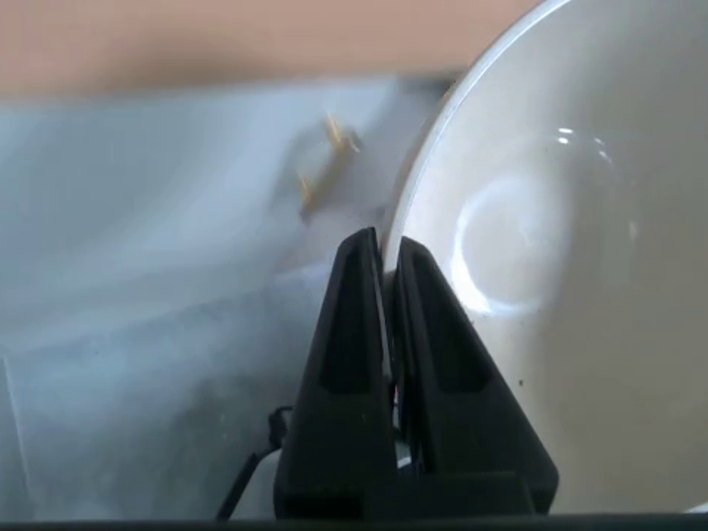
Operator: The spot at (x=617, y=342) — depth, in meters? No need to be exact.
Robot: 0.17 m
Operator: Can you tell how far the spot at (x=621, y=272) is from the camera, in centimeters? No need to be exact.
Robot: 17 cm
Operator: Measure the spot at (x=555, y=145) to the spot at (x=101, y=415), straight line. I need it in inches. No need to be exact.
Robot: 34 in
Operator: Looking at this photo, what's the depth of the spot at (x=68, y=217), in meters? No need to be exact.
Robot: 0.30 m
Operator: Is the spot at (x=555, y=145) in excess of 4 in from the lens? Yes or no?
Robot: yes
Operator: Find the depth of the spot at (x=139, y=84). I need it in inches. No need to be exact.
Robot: 7 in
